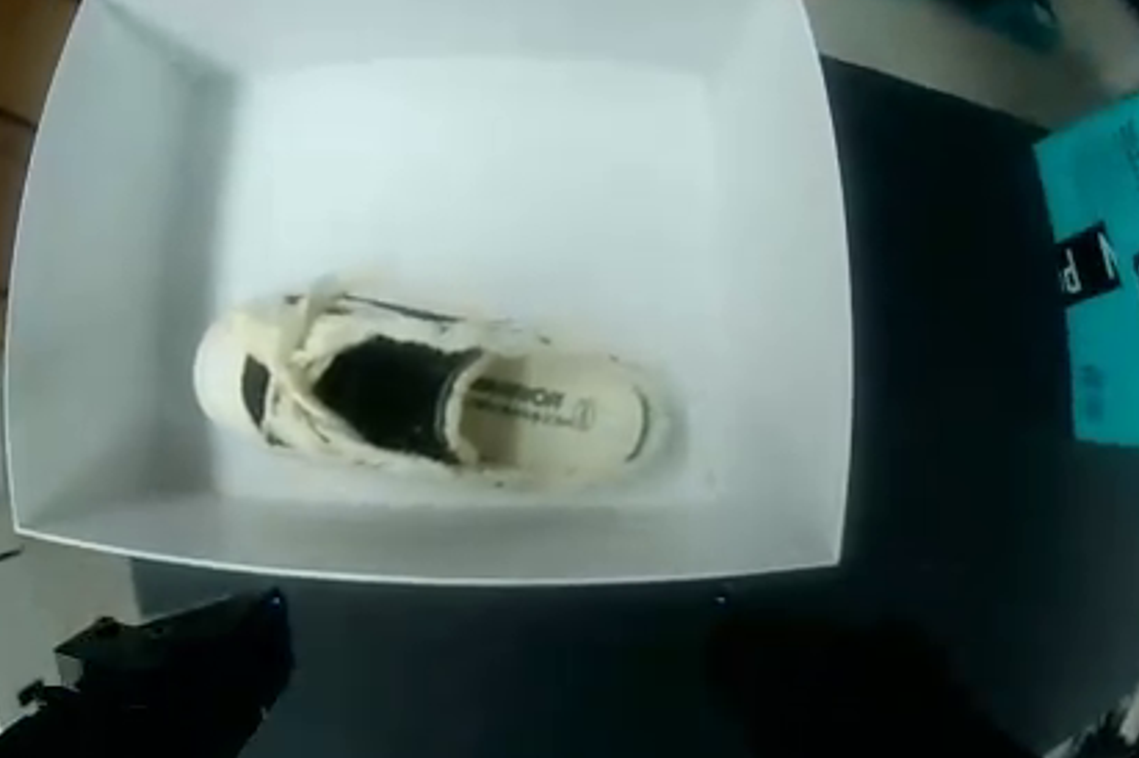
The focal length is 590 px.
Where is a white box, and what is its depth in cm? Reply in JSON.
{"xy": [543, 120], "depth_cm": 34.3}
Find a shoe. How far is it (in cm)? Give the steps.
Position in the image: (371, 383)
Edges: (410, 469), (443, 318)
Apparent span = √((443 - 410)² + (469 - 318)²) = 155 px
Real span ≈ 7.1 cm
Distance = focal length × real span / apparent span = 590 × 7.1 / 155 = 27.0 cm
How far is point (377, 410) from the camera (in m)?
0.272
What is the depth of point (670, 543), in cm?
25.7
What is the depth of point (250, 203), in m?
0.345
